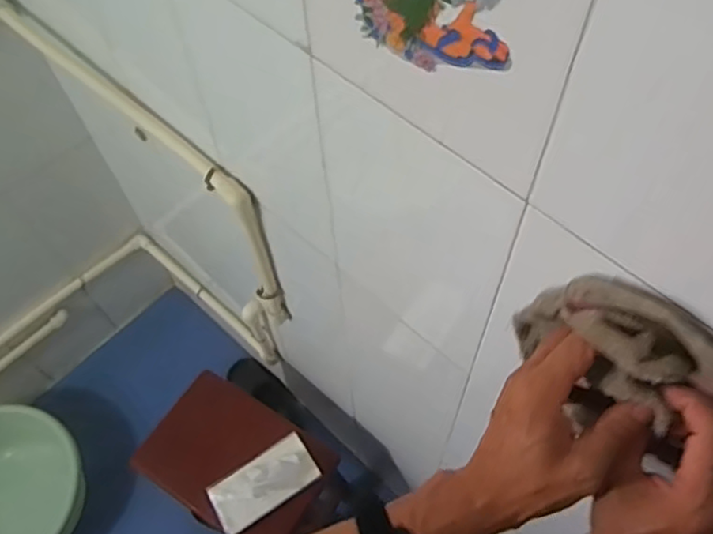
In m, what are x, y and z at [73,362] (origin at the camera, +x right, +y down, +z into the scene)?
(-0.702, 0.239, 1.559)

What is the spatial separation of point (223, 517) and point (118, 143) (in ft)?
2.56

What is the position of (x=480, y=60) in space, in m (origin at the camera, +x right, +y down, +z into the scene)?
(0.069, -0.114, 0.354)

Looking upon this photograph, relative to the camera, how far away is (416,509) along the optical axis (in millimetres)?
384

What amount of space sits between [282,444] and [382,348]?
0.27m

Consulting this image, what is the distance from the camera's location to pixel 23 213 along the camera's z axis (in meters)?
1.27

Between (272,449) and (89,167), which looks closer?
(272,449)

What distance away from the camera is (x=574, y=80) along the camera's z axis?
0.43m

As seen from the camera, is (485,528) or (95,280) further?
(95,280)

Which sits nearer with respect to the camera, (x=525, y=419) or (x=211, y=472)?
(x=525, y=419)

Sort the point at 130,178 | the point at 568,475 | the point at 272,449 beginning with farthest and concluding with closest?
the point at 130,178, the point at 272,449, the point at 568,475

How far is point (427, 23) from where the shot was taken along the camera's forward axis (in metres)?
0.37

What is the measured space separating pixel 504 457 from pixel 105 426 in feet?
5.49

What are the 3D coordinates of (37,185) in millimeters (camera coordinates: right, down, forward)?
(-623, -157, 1254)

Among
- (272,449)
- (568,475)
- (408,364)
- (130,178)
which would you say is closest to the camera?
(568,475)

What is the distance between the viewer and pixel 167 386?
1801mm

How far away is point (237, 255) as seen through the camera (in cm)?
141.8

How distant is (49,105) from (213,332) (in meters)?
0.79

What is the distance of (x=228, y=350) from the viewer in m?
1.80

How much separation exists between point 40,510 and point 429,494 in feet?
4.54

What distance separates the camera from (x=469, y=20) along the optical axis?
338 mm

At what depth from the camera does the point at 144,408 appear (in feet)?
5.91

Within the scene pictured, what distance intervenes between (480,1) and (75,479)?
140.5 centimetres
